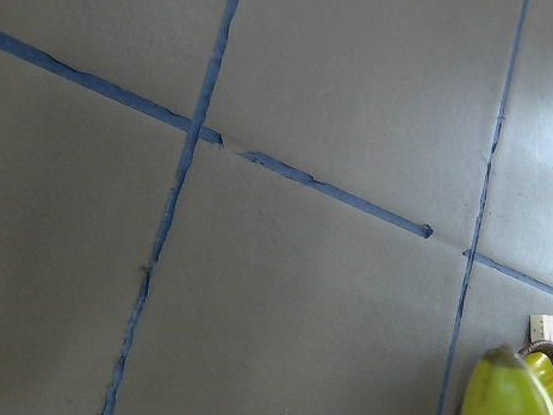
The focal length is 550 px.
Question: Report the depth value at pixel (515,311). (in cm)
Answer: 72.1

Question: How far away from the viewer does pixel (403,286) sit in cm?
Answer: 57.5

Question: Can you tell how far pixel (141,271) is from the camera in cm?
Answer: 39.2

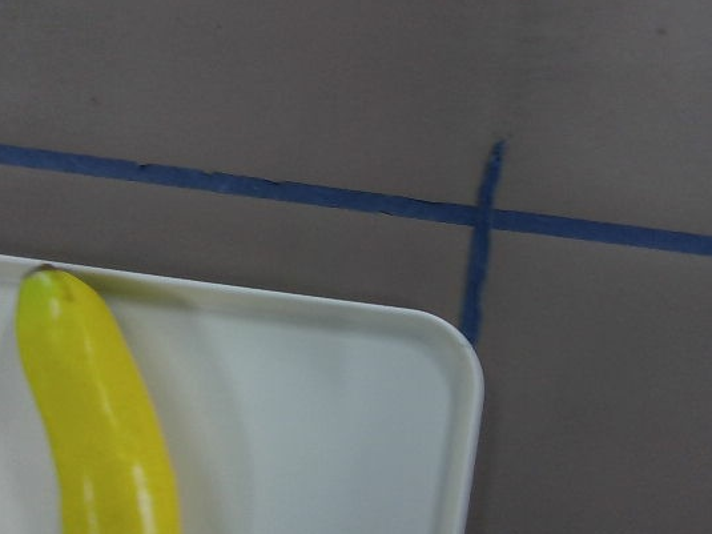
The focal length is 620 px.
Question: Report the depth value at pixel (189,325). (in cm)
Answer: 28.2

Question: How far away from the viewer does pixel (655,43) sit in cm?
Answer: 31.1

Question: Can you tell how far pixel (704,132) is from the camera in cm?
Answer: 30.0

